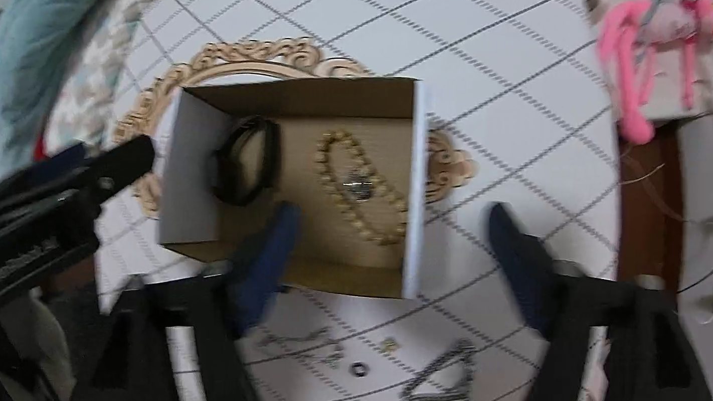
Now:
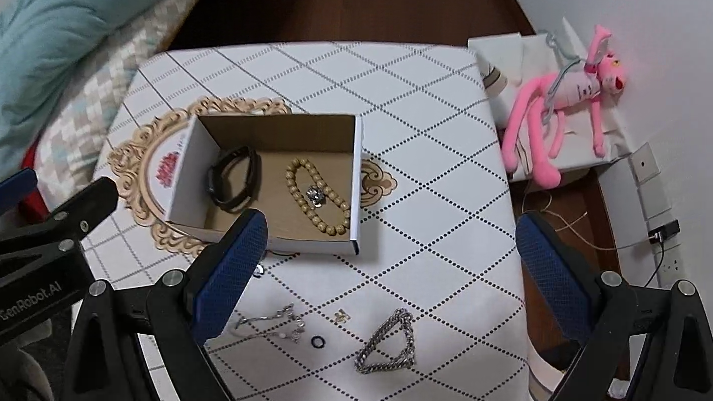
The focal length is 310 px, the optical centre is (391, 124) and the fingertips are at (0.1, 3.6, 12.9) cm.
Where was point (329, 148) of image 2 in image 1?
[378, 113]
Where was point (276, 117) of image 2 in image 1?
[301, 80]
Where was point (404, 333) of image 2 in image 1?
[462, 364]
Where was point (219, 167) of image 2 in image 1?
[225, 149]
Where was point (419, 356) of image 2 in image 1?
[476, 387]
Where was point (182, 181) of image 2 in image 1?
[173, 178]
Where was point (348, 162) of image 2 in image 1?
[406, 138]
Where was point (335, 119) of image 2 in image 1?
[387, 82]
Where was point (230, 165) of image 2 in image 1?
[241, 142]
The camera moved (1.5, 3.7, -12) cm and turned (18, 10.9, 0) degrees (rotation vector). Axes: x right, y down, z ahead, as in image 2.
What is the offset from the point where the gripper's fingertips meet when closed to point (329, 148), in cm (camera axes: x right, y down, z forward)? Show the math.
Match in image 1: (378, 113)
Lens distortion: small
Without the rotation = (378, 113) rotated by (-18, -10.9, 0) degrees = (315, 214)
Disparity in y = 214 - 148 = 66 px
Pixels from centre = 214 - 124 = 90 px
Depth = (focal length * move down - pixels from centre * move ahead) / disparity = (310 * 3.7 - 90 * (-12)) / 66 = (1147 - (-1080)) / 66 = 2227 / 66 = 33.7 cm
Right of the camera = (x - centre x) * depth / focal length = (329 - 391) * 33.7 / 310 = -6.7 cm
Down from the camera = (y - centre y) * depth / focal length = (148 - 124) * 33.7 / 310 = 2.6 cm
Offset = (right, down, depth) - fingertips = (-6.7, 2.6, 33.7) - (0.1, 3.6, 12.9) = (-6.8, -1.0, 20.8) cm
If I closed now, would that point be between the fingertips? no
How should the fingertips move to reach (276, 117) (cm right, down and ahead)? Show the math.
Match in image 1: (301, 80)
Lens distortion: small
Without the rotation = (301, 80) rotated by (-18, -10.9, 0) degrees = (231, 179)
Disparity in y = 179 - 117 = 62 px
Pixels from centre = 179 - 124 = 55 px
Depth = (focal length * move down - pixels from centre * move ahead) / disparity = (310 * 3.7 - 55 * (-12)) / 62 = (1147 - (-660)) / 62 = 1807 / 62 = 29.1 cm
Right of the camera: about -11.4 cm
Down from the camera: about -0.7 cm
Offset = (right, down, depth) - fingertips = (-11.4, -0.7, 29.1) - (0.1, 3.6, 12.9) = (-11.5, -4.3, 16.2) cm
If I closed now, would that point be between the fingertips? no
